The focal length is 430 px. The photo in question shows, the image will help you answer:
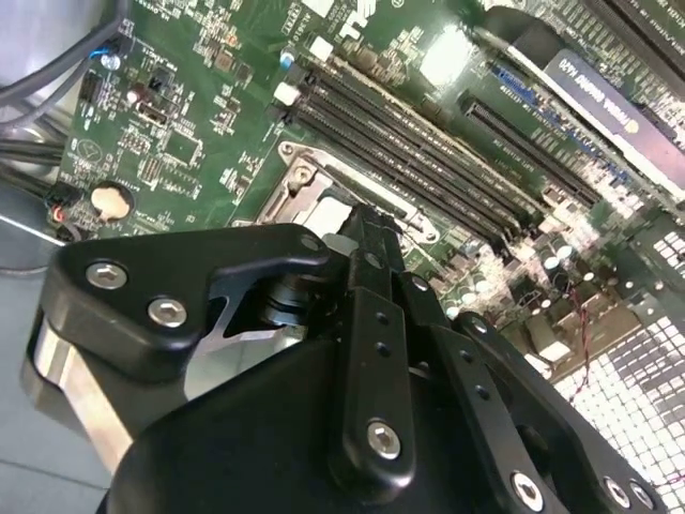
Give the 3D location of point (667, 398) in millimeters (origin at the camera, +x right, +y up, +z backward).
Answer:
(161, -71, -207)

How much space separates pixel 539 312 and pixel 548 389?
0.189m

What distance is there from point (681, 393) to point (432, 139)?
0.564ft

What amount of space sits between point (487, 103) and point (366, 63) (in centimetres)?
6.0

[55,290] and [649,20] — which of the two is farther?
[649,20]

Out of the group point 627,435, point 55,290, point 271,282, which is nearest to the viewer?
point 55,290

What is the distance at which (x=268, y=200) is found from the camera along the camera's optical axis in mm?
228

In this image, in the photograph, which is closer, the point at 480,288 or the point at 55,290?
the point at 55,290

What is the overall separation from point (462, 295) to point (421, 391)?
0.183 metres

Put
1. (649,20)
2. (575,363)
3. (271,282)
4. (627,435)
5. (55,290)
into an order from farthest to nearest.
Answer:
(575,363), (627,435), (649,20), (271,282), (55,290)

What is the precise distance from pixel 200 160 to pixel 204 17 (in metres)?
0.067

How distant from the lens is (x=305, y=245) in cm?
11.0

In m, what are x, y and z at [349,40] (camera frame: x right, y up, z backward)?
(0.004, 0.093, -0.183)

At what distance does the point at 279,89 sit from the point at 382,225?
3.08 inches

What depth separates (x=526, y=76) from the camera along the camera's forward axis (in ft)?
0.435

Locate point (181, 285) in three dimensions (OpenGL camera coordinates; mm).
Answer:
(-29, -6, -77)

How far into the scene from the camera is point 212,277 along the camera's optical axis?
3.31 inches

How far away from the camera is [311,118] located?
0.202 metres

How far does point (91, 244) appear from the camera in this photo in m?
0.075

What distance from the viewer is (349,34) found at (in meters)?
0.182

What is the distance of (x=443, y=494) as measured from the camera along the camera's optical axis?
65 mm

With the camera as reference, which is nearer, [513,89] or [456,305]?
[513,89]

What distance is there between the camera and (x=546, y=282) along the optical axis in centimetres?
26.0
